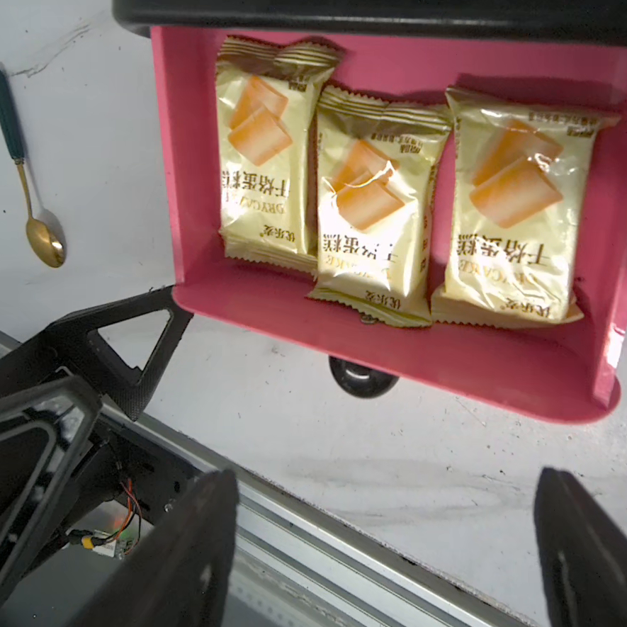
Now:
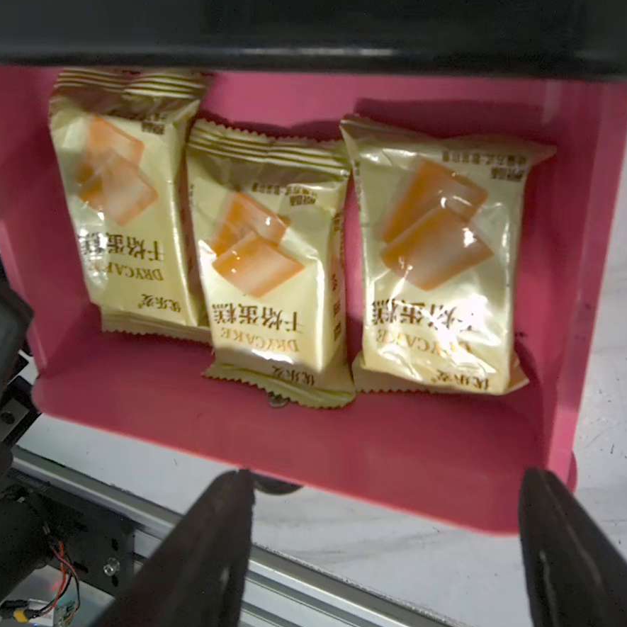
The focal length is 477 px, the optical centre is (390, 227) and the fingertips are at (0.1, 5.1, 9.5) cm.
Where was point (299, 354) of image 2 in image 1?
[389, 281]
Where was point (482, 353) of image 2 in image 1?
[546, 285]
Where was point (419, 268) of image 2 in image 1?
[500, 208]
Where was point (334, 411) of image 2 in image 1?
[414, 330]
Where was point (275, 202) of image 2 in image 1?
[389, 148]
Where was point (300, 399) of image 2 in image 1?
[386, 320]
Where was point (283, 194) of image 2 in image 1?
[396, 142]
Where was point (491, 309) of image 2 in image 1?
[556, 246]
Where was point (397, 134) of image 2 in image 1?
[491, 99]
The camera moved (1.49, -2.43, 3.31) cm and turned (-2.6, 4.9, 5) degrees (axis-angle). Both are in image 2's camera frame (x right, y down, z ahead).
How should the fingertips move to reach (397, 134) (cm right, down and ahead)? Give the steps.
Match in image 1: (491, 99)
Lens distortion: small, but non-square pixels can throw off triangulation
Estimated depth ≈ 12.9 cm
Right of the camera = (x − centre x) × depth ÷ focal length = (397 − 390) × 12.9 ÷ 477 = 0.2 cm
Down from the camera = (y − centre y) × depth ÷ focal length = (134 − 227) × 12.9 ÷ 477 = -2.5 cm
From the fingertips = (right, down, depth) − fingertips = (0.2, -2.5, 12.9) − (0.1, 5.1, 9.5) = (0.1, -7.6, 3.4) cm
Between the fingers? no
